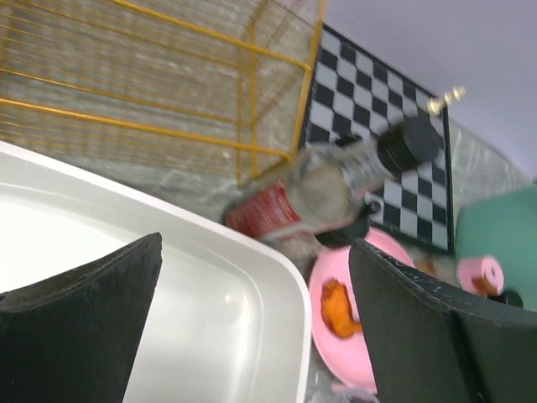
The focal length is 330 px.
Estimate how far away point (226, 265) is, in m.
0.354
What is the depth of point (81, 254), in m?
0.306
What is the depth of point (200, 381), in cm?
32.5
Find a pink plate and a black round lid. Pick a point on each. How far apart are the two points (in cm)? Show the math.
Pink plate: pixel (346, 357), depth: about 40.3 cm
Black round lid: pixel (409, 144), depth: about 17.4 cm
Gap in the image plane: about 22.2 cm
Depth gap = 40.3 - 17.4 = 22.9 cm
Straight-line distance = sqrt(gap in the image plane^2 + depth gap^2) = sqrt(22.2^2 + 22.9^2) = 31.9 cm
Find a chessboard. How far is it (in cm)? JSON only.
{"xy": [358, 96], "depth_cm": 51.7}
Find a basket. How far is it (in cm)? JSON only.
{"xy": [195, 86], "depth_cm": 40.8}
